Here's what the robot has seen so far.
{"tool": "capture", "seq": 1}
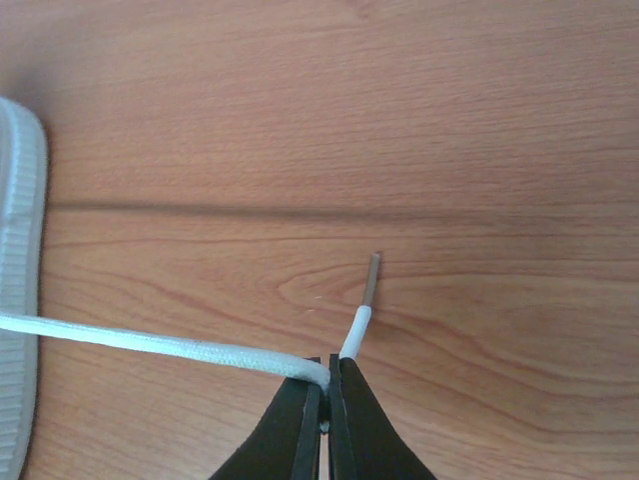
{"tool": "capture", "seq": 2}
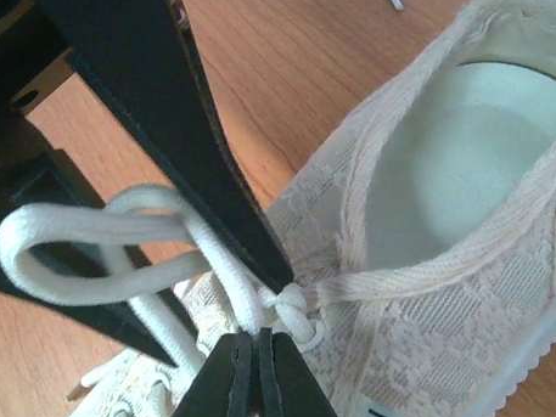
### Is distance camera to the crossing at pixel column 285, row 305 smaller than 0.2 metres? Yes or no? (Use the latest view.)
yes

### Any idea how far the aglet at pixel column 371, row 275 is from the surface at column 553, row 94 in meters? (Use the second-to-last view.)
0.088

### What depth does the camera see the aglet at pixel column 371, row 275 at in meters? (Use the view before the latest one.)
0.143

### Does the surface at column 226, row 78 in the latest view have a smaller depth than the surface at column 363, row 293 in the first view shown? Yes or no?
no

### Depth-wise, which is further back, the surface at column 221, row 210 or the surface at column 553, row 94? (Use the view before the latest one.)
surface at column 221, row 210

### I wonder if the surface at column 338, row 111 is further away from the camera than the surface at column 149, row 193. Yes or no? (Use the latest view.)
yes

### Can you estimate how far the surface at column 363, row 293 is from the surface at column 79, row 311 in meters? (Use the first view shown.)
0.141

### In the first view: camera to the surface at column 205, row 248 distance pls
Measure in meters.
0.170

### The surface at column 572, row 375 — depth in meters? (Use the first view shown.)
0.116

